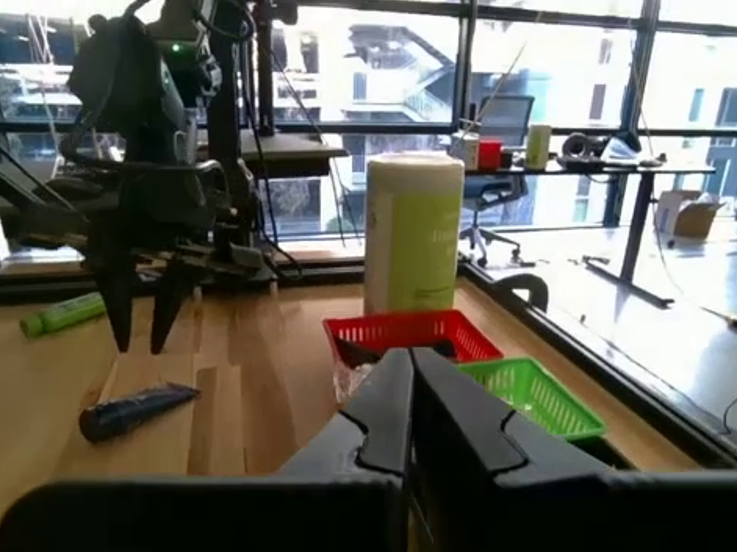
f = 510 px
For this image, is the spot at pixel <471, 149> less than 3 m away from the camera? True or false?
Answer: True.
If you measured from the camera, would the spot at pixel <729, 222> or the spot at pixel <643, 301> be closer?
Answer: The spot at pixel <643, 301>.
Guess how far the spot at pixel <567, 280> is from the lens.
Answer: 3.33 m.
